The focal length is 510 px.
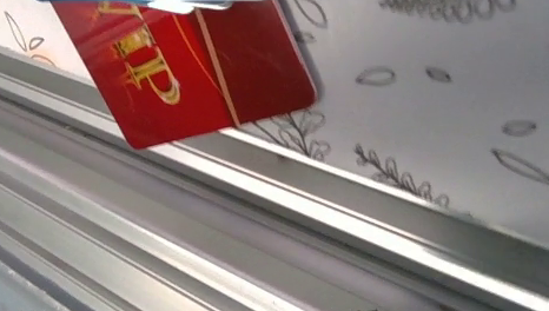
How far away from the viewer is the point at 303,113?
0.294 ft

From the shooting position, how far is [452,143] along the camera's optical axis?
79mm

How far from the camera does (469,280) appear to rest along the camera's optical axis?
3.76 inches

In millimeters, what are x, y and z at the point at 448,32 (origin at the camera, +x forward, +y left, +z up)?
(71, -23, 16)

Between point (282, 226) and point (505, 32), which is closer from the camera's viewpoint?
point (505, 32)

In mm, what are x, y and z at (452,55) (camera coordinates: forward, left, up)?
(73, -24, 13)

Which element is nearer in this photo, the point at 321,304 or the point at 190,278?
the point at 321,304

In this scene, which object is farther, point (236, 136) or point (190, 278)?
point (190, 278)

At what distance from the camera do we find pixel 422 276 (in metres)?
0.099

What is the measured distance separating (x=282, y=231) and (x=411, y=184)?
0.036 m

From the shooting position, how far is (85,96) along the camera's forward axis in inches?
5.14

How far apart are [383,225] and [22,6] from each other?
0.095 m

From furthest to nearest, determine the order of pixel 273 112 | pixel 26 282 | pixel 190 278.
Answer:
1. pixel 26 282
2. pixel 190 278
3. pixel 273 112

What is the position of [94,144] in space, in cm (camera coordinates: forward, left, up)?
(13.8, 5.1, 0.3)

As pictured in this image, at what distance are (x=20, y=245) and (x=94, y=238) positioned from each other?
5.7 centimetres

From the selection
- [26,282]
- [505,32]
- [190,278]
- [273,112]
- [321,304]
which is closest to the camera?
[505,32]

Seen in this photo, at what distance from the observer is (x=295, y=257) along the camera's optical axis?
11.3cm

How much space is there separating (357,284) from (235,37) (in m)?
0.056

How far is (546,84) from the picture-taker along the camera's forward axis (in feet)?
0.226

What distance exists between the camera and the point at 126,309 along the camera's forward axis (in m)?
0.161

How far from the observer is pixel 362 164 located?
8.9cm

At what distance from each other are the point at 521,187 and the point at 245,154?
0.052 metres

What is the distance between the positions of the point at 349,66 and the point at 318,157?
19 mm
